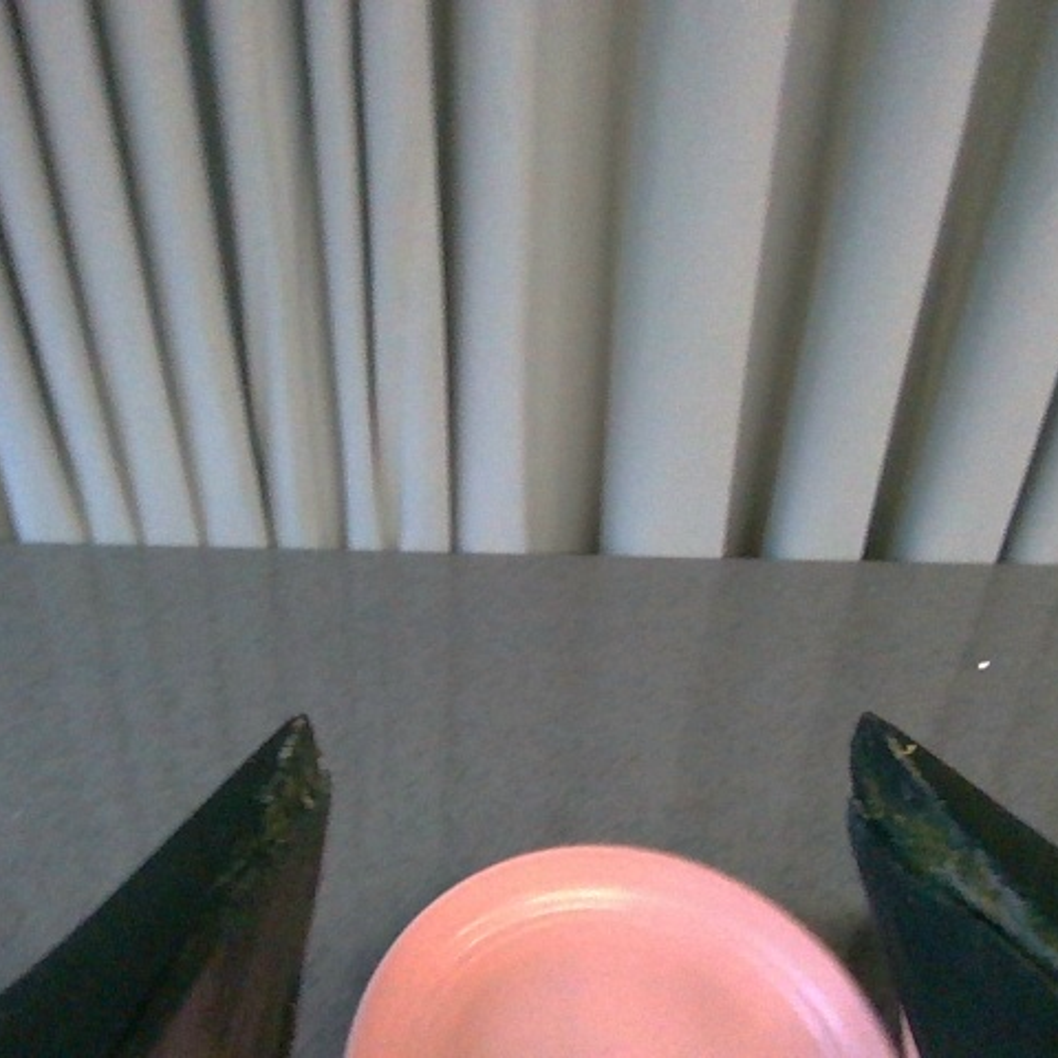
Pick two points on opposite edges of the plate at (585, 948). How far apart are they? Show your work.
Real span ≈ 17.1 cm
Opposite edges: (389, 952), (829, 952)
Apparent span = 829 - 389 = 440 px
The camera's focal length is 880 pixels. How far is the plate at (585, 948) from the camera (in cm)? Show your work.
Depth = focal length * real span / apparent span = 880 * 17.1 / 440 = 34.2 cm
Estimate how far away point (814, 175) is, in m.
0.561
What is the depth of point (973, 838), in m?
0.076
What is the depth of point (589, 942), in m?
0.365
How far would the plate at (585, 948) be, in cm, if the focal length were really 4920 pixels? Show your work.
Depth = focal length * real span / apparent span = 4920 * 17.1 / 440 = 191.2 cm
